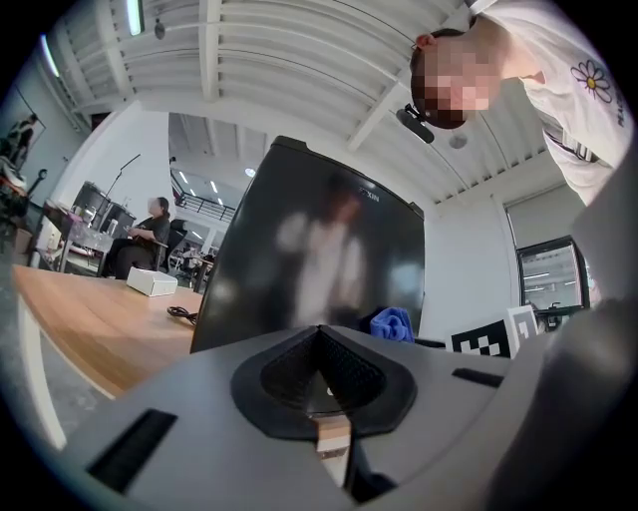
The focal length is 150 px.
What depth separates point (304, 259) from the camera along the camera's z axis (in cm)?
21.6

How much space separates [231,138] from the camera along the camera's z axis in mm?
3629

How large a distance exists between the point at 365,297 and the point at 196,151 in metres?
7.448

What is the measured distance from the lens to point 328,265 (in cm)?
22.6

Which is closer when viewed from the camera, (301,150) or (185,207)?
(301,150)

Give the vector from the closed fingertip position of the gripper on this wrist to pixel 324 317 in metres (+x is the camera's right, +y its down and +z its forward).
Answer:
(0.001, 0.042, 0.099)

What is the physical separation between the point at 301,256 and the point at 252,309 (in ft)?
0.321

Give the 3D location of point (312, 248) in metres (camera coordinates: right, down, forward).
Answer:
(-0.008, -0.007, 0.223)

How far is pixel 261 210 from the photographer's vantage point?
209mm

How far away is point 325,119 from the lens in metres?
1.477

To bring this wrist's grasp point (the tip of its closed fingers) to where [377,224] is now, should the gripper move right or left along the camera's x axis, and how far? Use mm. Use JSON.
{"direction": "right", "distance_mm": 105}

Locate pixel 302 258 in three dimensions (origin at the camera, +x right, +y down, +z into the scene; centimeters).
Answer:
(-2.2, 0.9, 21.5)

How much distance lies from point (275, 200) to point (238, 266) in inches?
4.43

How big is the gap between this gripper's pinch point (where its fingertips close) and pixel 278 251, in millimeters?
128

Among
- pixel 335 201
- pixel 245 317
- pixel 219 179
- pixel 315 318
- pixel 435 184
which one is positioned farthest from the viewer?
pixel 219 179

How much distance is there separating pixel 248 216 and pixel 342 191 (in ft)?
0.545

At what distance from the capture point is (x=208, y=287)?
166 millimetres

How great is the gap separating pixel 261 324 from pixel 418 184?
278.0 cm

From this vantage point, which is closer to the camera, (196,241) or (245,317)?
(245,317)

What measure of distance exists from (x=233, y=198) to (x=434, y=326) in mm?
6889

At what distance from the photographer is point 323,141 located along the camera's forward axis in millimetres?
1602

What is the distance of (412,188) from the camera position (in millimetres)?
2067

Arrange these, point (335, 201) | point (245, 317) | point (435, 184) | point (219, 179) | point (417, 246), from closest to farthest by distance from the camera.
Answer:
point (245, 317), point (335, 201), point (417, 246), point (435, 184), point (219, 179)

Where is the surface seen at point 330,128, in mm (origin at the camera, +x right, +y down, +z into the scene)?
(158, -1576, 1585)

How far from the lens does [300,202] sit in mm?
231

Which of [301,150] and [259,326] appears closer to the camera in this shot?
[259,326]

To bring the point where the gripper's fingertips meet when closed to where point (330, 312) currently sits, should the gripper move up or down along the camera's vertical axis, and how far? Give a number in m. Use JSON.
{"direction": "down", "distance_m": 0.036}
